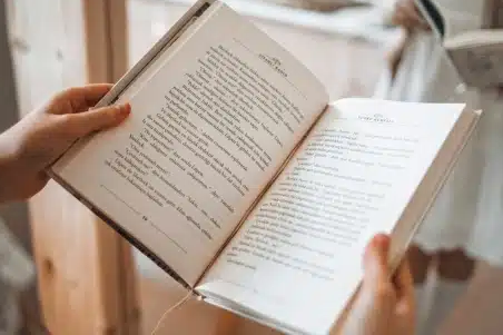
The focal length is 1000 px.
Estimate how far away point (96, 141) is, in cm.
77.1
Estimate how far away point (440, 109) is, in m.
0.800
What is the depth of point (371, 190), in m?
0.760
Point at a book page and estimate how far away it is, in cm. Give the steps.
Pixel: (199, 139)
Edge pixels: (126, 230), (275, 43)
Size in the image = √((275 − 126)² + (230 − 43)²) = 239 px
True size ≈ 19.0 cm
Depth = focal length × true size ÷ size in the image = 1000 × 19.0 ÷ 239 = 79.5 cm
